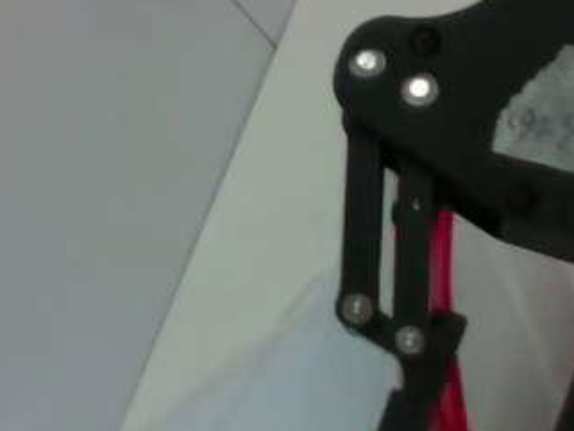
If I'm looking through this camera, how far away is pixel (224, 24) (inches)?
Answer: 23.8
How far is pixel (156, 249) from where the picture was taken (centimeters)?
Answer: 52.2
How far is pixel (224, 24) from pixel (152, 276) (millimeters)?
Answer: 163
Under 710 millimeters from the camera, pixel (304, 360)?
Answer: yes
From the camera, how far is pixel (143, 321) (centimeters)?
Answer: 50.3
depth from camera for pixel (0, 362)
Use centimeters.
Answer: 43.6
